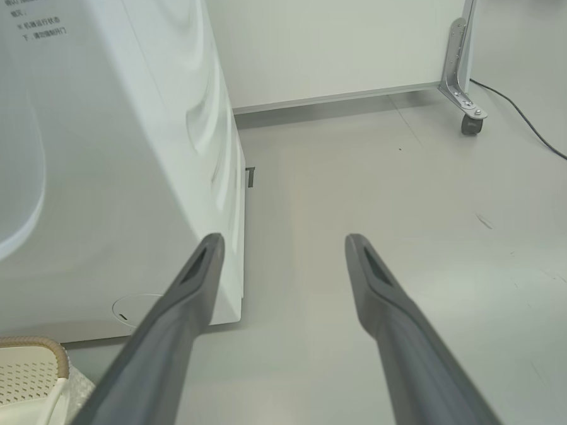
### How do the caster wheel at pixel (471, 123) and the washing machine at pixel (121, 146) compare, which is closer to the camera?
washing machine

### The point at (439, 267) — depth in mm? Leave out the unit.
513

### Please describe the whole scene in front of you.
A large white appliance that looks like a washing machine stands on the left, with part of a woven-looking basket at the lower left. The floor is smooth and pale, and a white panel with a metal leg and a dark caster stands at the back, near a dark cable. My two gray gripper fingers reach in from the bottom.

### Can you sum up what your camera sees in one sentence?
My two gray gripper fingers point out over a pale, shiny floor, with a large white appliance on the left and a white panel on a wheeled stand at the back.

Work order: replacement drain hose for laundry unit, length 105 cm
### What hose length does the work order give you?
105 cm

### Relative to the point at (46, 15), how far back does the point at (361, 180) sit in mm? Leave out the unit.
528

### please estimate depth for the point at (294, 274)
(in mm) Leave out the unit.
537

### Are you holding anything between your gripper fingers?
No, nothing.

